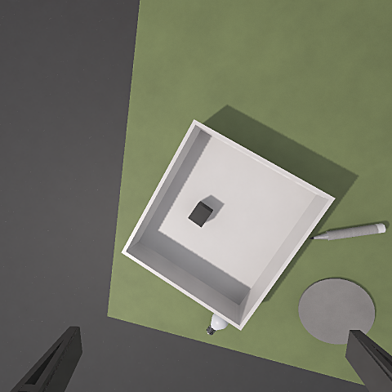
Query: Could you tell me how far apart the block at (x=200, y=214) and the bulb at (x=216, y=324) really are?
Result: About 163 mm.
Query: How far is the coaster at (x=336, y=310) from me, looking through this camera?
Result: About 390 mm.
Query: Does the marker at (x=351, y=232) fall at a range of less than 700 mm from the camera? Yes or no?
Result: Yes.
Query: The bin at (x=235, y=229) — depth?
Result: About 397 mm.
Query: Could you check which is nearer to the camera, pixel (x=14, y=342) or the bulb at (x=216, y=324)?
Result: The bulb at (x=216, y=324).
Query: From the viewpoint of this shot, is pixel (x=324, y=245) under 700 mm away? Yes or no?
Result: Yes.
